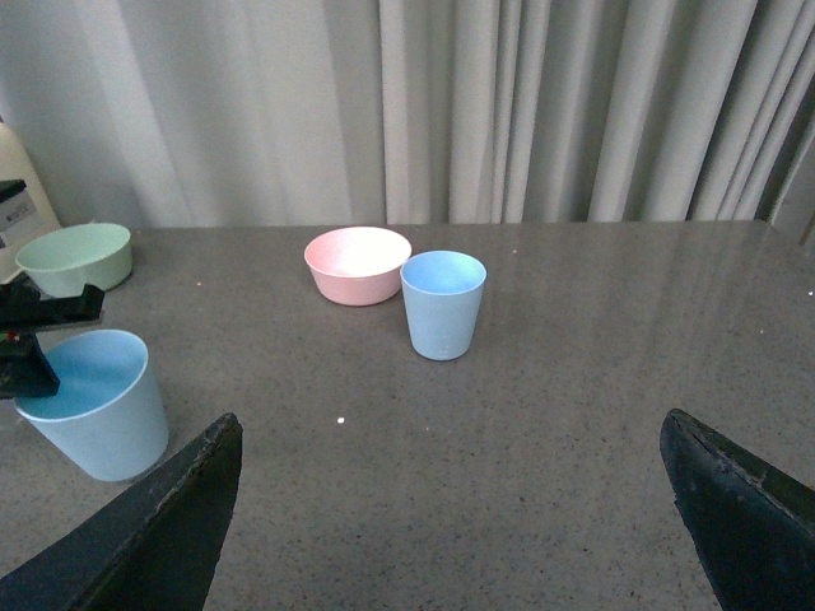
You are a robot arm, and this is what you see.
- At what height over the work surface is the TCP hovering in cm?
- The fingertips are 23.4cm off the work surface.
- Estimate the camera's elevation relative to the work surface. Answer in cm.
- The lens's height over the work surface is 30.8cm.
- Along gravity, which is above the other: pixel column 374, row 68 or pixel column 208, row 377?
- Of pixel column 374, row 68 and pixel column 208, row 377, pixel column 374, row 68 is higher.
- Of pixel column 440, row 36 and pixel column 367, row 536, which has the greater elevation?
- The one that's higher is pixel column 440, row 36.
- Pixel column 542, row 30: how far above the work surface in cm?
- Relative to the work surface, the height of pixel column 542, row 30 is 25.6cm.
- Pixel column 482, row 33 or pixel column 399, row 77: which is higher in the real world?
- Of pixel column 482, row 33 and pixel column 399, row 77, pixel column 482, row 33 is higher.
